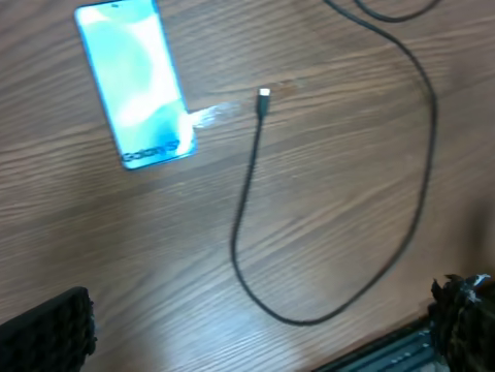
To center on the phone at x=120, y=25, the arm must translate left.
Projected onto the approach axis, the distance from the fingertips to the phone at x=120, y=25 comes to 11.0 in.
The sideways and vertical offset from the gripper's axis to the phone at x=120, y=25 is 5.0 in to the left and 2.8 in up.
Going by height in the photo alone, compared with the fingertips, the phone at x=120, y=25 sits higher.
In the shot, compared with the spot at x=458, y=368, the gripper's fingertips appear higher.
